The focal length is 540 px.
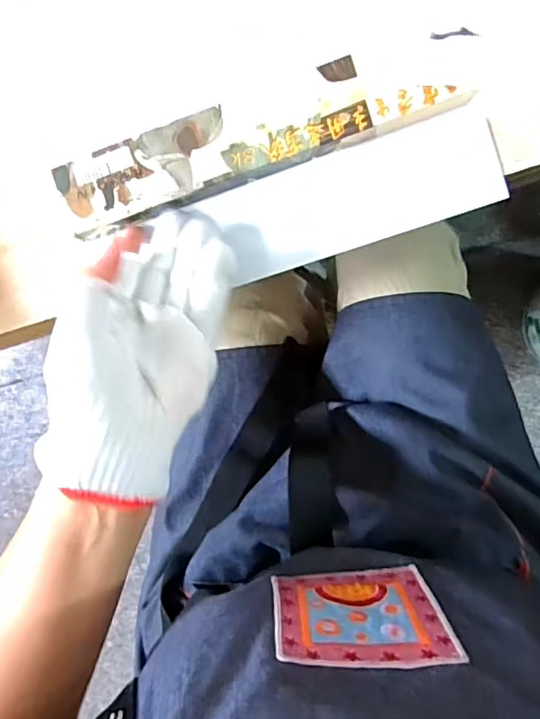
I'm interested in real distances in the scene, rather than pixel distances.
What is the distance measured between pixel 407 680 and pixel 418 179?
0.277 m

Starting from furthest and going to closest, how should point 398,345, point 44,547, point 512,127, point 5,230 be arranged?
point 398,345, point 5,230, point 512,127, point 44,547

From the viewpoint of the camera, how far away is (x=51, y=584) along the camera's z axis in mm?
273

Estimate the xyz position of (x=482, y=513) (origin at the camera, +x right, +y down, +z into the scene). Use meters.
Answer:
(0.166, 0.120, 0.424)

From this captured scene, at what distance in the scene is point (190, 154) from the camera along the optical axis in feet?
1.098

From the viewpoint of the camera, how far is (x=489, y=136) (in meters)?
0.325

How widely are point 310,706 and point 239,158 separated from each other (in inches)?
11.22

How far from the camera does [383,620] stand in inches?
10.22

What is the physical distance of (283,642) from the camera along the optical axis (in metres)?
0.241

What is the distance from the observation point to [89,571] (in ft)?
0.901

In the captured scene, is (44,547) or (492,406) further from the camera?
(492,406)

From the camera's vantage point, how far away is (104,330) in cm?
27.2

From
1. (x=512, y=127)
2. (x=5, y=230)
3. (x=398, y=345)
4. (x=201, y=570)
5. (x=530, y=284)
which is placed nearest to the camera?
(x=512, y=127)

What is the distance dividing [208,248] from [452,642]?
23.9 centimetres

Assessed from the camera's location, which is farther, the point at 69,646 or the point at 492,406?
the point at 492,406

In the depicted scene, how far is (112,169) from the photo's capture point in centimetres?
34.0

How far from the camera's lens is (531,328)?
1046mm

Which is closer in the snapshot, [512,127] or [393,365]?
[512,127]

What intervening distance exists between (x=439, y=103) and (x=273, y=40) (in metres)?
0.107

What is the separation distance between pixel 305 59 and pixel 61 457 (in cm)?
26.5

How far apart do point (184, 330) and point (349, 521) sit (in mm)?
210

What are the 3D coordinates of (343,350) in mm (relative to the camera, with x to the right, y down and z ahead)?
(70, -8, 518)

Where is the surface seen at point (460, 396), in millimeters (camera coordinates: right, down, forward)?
(164, 32, 468)
